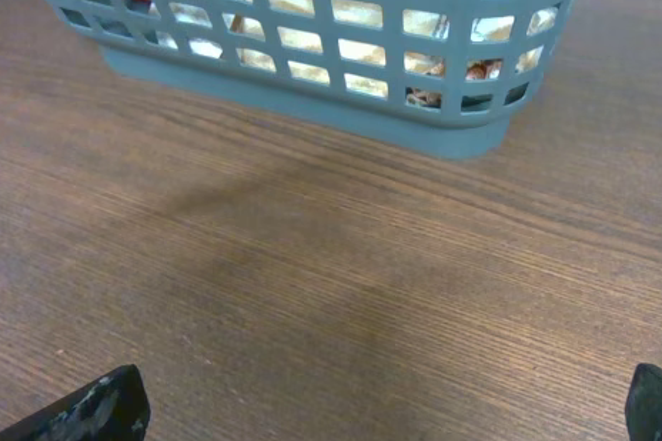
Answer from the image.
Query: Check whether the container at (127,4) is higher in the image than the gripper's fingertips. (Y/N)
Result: Y.
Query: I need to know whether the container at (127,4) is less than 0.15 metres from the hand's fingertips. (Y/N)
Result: N.
